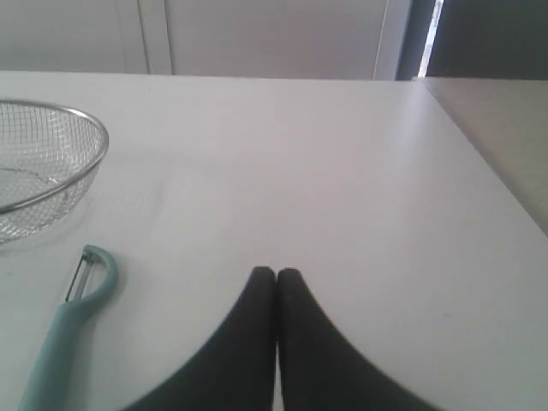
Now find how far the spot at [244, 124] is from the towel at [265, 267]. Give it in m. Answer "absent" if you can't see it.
absent
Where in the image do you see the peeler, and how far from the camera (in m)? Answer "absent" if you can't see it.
[62, 330], 0.281 m
